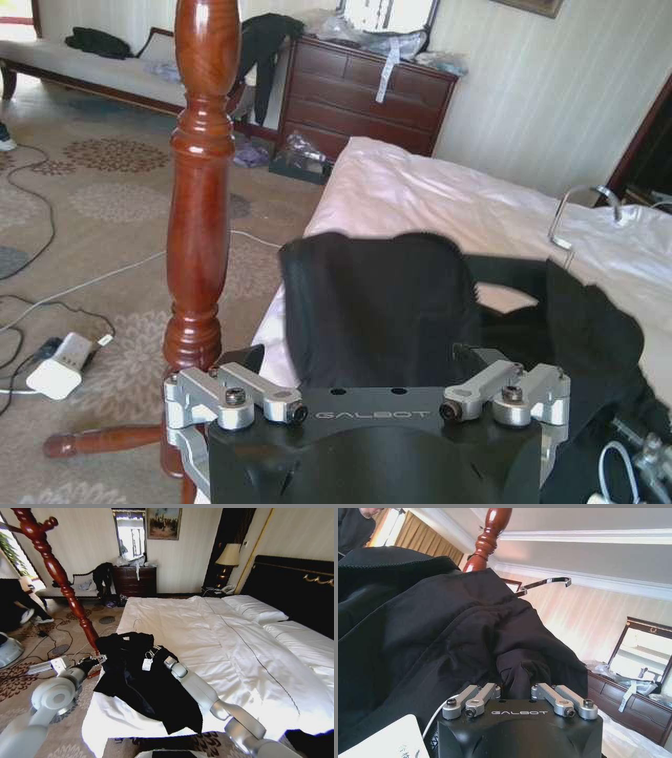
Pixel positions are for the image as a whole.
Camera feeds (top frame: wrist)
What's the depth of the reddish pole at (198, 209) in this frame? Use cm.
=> Roughly 60 centimeters from the viewpoint.
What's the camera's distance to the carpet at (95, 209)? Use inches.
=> Roughly 77 inches from the viewpoint.
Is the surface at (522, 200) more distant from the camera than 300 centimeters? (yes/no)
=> No
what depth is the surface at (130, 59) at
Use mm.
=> Approximately 3275 millimeters.
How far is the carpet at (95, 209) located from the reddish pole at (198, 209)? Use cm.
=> I'd say 166 centimeters.
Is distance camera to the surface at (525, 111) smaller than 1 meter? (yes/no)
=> No
